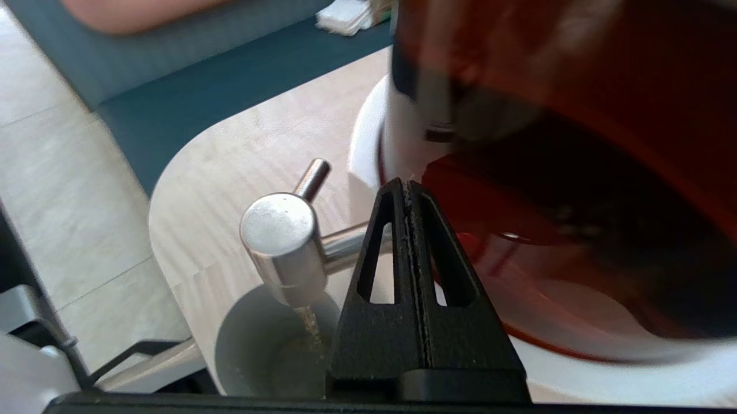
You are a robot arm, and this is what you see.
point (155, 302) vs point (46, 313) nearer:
point (46, 313)
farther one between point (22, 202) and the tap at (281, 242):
point (22, 202)
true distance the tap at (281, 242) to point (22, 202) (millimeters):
1771
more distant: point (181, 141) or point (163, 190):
point (181, 141)
